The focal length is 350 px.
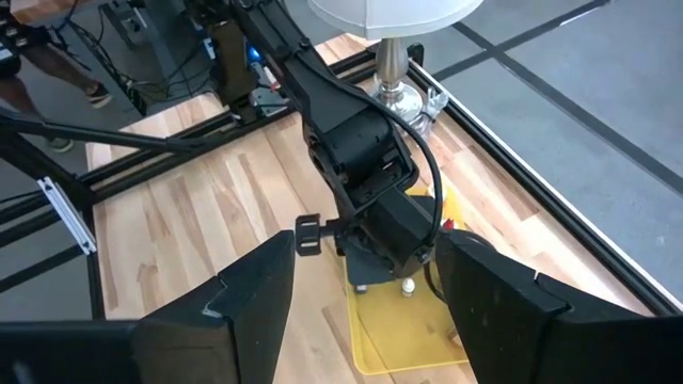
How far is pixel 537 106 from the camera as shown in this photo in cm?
179.4

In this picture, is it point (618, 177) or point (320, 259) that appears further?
point (618, 177)

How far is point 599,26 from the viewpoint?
6.814 feet

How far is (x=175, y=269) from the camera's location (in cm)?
59.4

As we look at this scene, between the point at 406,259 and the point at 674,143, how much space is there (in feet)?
6.496

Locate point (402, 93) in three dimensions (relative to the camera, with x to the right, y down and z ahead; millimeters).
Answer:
(125, -187, 677)

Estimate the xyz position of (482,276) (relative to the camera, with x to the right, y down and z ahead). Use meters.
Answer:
(0.035, 0.021, 0.084)

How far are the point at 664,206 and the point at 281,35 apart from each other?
1.805 meters

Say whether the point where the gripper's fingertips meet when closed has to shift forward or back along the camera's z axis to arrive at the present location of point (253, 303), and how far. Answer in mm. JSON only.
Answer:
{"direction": "back", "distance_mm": 42}

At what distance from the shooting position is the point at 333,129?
0.300 metres

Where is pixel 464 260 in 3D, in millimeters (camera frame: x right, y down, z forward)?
(34, 19, 93)

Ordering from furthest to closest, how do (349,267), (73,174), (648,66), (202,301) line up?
(648,66), (73,174), (349,267), (202,301)

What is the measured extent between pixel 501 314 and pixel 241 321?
0.056 metres

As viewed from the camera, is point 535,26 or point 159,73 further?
point 535,26

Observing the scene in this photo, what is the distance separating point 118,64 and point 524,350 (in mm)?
2472

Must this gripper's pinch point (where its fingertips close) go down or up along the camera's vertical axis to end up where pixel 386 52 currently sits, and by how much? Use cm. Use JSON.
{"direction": "up", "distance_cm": 24.7}

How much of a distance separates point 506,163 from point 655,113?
167.5 centimetres

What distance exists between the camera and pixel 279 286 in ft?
0.278

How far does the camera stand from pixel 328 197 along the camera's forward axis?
0.637 meters

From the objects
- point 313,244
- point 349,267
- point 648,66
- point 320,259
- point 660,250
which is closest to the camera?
point 349,267

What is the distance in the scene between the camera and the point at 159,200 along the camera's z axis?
67.8cm

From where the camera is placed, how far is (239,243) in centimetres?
60.7

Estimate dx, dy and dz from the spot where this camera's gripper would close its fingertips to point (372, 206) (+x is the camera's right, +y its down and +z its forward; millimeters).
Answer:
(21, -2, 215)

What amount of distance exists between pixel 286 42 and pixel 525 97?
6.149 ft

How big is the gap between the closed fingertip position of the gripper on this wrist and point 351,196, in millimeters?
211

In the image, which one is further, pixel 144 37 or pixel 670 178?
pixel 144 37

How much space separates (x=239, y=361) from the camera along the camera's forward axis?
0.062 meters
